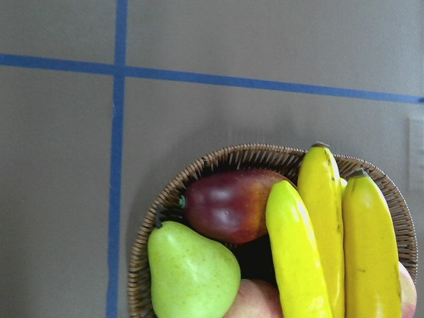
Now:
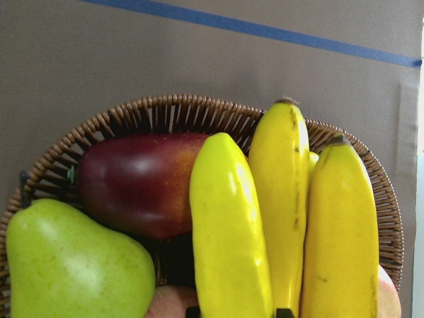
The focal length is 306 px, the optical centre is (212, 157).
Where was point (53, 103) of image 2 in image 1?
[158, 151]
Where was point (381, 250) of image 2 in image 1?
[400, 252]
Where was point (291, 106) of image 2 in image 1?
[324, 149]
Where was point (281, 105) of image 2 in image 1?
[317, 147]
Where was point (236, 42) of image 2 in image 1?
[279, 98]
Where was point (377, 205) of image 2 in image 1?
[394, 216]
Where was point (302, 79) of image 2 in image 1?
[329, 121]
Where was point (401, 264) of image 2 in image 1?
[416, 263]
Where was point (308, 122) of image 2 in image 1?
[337, 156]
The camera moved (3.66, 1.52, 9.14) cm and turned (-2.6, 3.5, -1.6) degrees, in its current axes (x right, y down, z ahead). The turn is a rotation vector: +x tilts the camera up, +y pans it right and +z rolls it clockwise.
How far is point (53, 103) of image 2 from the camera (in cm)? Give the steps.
Match in image 1: (158, 151)
Lens distortion: small
With the camera's turn undone = (158, 151) rotated by (2.6, -3.5, 1.6) degrees = (139, 135)
Disparity in x = 139 − 53 = 86 px
Pixels from centre = 139 − 212 = -73 px
Depth = (focal length × move right − pixels from centre × move ahead) ÷ disparity = (306 × 3.66 − (-73) × 9.14) ÷ 86 = (1119.96 − (-667.22)) ÷ 86 = 1787.18 ÷ 86 = 20.8 cm
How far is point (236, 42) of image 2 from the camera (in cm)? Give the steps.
Match in image 1: (279, 98)
Lens distortion: small
With the camera's turn undone = (279, 98) rotated by (2.6, -3.5, 1.6) degrees = (262, 86)
Disparity in y = 86 − 42 = 44 px
Pixels from centre = 86 − 157 = -71 px
Depth = (focal length × move down − pixels from centre × move ahead) ÷ disparity = (306 × 1.52 − (-71) × 9.14) ÷ 44 = (465.12 − (-648.94)) ÷ 44 = 1114.06 ÷ 44 = 25.3 cm
